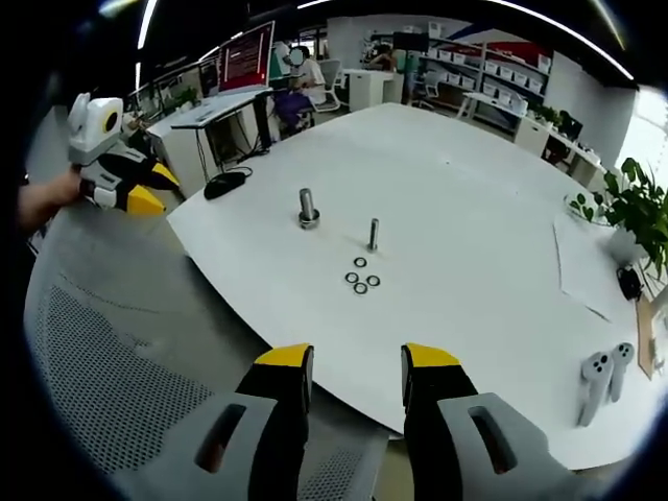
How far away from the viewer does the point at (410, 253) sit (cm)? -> Maybe 32.6 centimetres.
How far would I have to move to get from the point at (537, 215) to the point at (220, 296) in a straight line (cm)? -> Around 69.0 centimetres.
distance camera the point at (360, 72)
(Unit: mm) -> Roughly 2545 millimetres from the viewpoint.
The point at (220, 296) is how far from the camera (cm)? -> Maybe 28.6 centimetres.
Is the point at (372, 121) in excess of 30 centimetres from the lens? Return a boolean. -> True
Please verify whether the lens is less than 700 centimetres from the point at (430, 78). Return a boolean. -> True
